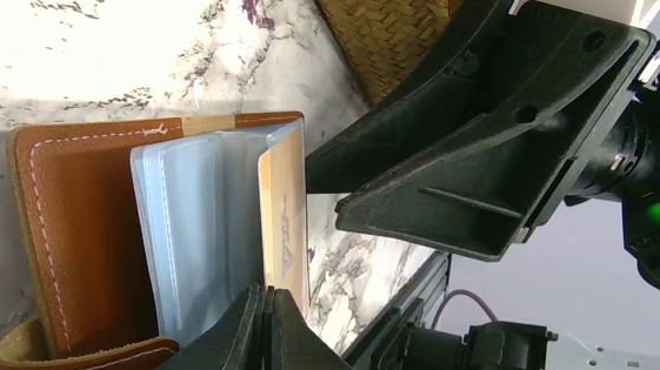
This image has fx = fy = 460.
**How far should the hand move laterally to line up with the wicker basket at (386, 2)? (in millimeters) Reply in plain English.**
The side-to-side move that centers the gripper on the wicker basket at (386, 2) is 52 mm to the right.

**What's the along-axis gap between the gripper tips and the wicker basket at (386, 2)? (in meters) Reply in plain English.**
For the fingertips to be even with the wicker basket at (386, 2), the arm must advance 0.135 m.

